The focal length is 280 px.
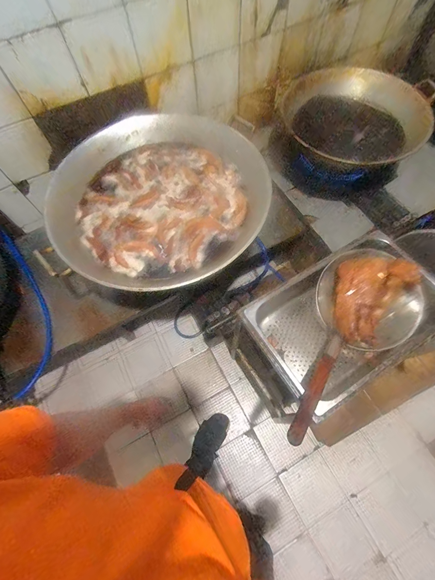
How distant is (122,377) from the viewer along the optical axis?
4.741ft

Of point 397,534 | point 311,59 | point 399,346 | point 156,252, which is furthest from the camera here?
point 311,59

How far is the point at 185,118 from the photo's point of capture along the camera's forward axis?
1.156 meters

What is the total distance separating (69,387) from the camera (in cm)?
140.1

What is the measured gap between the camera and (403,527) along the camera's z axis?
111.1cm

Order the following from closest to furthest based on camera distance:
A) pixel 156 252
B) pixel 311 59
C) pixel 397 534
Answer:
pixel 156 252
pixel 397 534
pixel 311 59

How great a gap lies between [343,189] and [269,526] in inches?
57.02

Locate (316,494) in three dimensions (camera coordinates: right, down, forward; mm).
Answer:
(409, 845, 1167)

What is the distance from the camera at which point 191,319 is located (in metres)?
1.509

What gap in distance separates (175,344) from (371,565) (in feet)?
3.850

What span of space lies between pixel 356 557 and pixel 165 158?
174.5 cm

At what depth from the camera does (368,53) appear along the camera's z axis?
5.057 ft

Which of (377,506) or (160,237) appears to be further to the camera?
(377,506)

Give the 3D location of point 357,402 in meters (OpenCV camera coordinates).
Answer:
(0.637, 0.511, 1.287)

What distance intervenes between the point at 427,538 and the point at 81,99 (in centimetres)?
212.1

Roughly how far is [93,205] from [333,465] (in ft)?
4.778

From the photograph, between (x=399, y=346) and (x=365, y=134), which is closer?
(x=399, y=346)

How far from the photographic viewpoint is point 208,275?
83.6 centimetres

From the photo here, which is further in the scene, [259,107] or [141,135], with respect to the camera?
[259,107]

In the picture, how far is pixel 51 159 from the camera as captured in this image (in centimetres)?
131.3

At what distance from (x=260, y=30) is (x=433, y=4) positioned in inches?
46.36

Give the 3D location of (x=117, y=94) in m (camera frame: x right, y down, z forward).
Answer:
(-0.410, -0.806, 1.162)

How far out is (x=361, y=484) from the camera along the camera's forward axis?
1.188 meters
